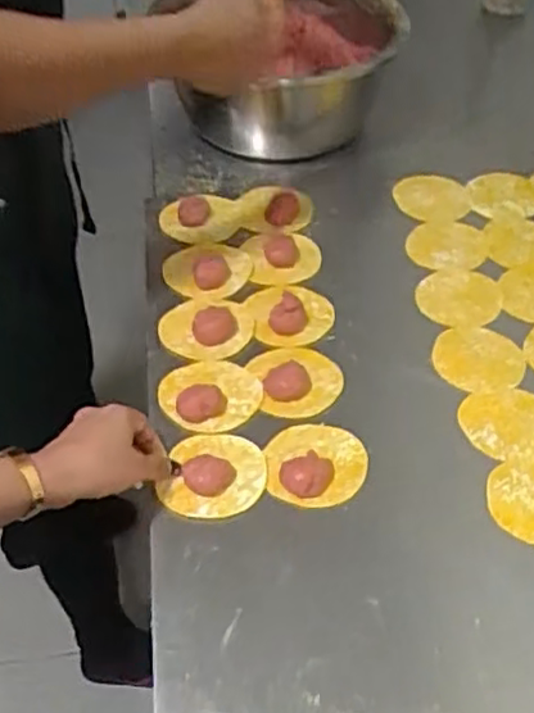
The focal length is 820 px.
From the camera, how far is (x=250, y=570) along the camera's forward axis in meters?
0.579

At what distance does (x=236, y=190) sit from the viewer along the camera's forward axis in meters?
0.885

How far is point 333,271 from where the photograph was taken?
824 mm

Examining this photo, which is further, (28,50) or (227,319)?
(227,319)

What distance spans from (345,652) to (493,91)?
2.189 ft

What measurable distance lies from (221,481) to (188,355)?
0.151 m

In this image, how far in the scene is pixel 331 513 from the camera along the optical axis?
2.010ft

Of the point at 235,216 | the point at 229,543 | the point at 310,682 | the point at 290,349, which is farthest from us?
the point at 235,216

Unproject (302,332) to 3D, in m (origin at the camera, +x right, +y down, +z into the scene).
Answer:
(0.032, -0.021, 0.742)

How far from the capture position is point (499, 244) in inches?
32.48

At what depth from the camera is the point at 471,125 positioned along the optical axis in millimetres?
925

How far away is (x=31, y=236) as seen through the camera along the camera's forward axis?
4.032ft

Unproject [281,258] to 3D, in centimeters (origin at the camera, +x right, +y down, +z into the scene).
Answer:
(1.5, -9.4, 81.0)

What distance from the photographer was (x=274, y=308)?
74.6 cm

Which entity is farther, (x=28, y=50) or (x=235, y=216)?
(x=235, y=216)

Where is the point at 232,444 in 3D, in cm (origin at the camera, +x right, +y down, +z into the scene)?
(-2.7, 7.1, 66.0)

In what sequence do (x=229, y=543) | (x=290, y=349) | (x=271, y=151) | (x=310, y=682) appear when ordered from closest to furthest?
(x=310, y=682) < (x=229, y=543) < (x=290, y=349) < (x=271, y=151)

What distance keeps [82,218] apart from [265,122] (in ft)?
0.829

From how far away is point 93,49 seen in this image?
60.7cm

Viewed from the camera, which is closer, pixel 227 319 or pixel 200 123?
pixel 227 319

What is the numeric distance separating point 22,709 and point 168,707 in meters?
0.887

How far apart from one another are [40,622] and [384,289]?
0.895 meters

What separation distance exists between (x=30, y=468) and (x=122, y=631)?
0.902m
